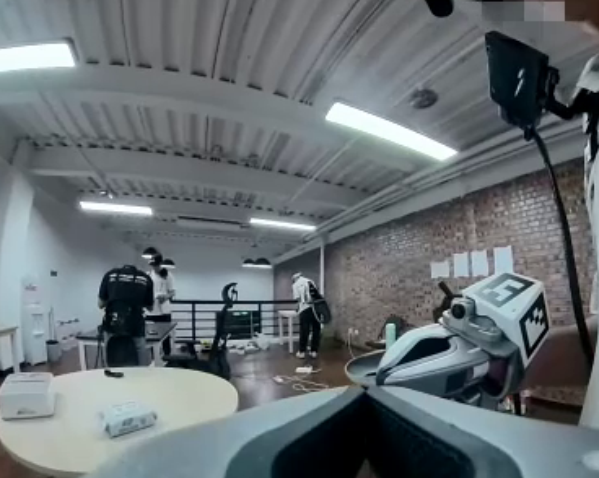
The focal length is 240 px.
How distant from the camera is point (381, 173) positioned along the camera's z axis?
363.6cm

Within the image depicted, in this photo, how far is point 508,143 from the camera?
1753mm

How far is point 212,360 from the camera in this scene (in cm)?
185.7

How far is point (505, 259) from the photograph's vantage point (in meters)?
1.98

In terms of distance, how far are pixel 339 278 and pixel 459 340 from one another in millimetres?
5356

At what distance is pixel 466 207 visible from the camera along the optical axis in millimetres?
2545

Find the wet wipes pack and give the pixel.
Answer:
[129,418]

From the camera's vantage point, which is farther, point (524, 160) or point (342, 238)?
point (342, 238)

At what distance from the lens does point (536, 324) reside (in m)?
0.17

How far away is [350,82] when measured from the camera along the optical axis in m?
2.00

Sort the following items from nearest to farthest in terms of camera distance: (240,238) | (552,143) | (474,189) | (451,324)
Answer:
(451,324) < (552,143) < (474,189) < (240,238)

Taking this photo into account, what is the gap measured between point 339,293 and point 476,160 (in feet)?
13.18

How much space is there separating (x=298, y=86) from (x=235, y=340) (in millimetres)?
4742

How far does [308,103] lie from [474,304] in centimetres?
256.4

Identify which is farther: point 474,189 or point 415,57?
point 474,189

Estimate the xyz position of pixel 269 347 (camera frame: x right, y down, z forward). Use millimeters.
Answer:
(-725, 2337, 5124)

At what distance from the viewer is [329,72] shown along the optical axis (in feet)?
6.33

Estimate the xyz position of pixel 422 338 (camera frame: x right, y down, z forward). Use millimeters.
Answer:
(129, 108, 226)
